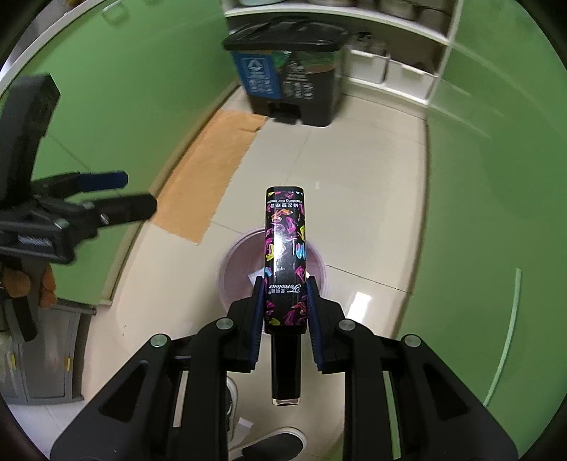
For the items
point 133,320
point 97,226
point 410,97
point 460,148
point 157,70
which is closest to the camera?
point 97,226

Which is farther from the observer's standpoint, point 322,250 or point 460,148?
point 322,250

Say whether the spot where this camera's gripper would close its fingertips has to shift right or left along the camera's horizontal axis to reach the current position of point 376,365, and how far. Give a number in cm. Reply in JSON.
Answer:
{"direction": "right", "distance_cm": 2.7}

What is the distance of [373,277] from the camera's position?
569mm

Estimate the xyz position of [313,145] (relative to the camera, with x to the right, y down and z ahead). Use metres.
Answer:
(0.109, -0.307, 0.753)

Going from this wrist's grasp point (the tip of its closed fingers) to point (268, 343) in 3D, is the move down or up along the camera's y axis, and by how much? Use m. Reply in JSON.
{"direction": "down", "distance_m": 0.269}

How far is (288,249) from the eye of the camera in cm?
11.5

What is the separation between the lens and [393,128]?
2.459 ft

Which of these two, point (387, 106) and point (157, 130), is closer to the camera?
point (157, 130)

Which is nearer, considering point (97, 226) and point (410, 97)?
point (97, 226)

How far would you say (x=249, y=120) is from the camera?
843 millimetres

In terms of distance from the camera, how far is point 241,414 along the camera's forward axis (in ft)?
1.51

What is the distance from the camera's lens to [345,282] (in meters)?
0.57

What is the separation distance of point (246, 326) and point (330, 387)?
0.57 metres

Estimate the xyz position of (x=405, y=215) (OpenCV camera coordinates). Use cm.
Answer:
(39.1, -4.4, 61.8)

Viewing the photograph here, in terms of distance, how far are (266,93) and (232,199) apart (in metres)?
0.42

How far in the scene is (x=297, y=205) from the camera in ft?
0.40

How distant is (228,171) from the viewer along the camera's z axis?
0.76m

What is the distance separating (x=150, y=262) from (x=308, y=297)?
0.75 metres

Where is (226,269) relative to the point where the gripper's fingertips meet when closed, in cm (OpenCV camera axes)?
(-11.5, 4.4, 29.7)

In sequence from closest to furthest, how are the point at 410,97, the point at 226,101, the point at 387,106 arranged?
the point at 410,97, the point at 387,106, the point at 226,101

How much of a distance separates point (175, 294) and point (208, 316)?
13.9 cm

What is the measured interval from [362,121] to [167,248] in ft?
2.92

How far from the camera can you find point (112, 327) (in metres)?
0.60

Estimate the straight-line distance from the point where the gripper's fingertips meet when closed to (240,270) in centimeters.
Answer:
37.1

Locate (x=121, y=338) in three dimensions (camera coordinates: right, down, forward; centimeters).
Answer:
(-62.1, 41.5, 58.2)

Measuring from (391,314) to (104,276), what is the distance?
963 millimetres
